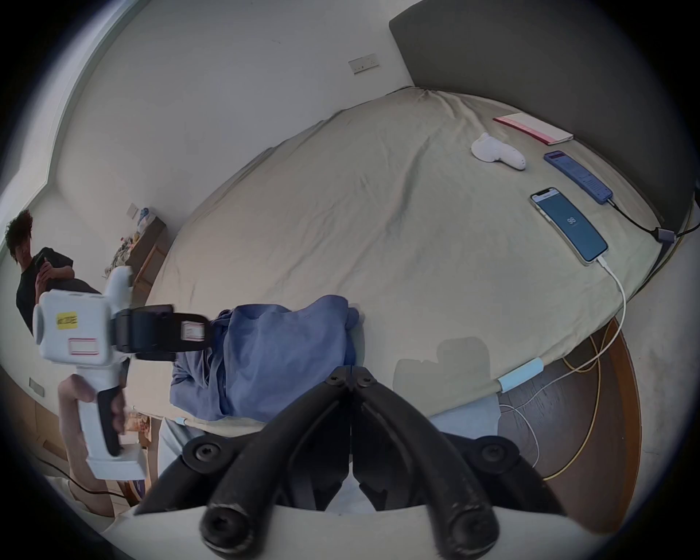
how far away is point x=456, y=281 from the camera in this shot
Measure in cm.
Roughly 23.3 cm from the viewpoint.
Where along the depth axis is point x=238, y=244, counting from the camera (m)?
About 0.535 m.
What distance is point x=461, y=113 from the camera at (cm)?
46.7 cm from the camera.
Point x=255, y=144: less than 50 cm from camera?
nope
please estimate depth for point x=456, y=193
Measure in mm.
It's about 307 mm away.
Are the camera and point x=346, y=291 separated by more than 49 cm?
nope
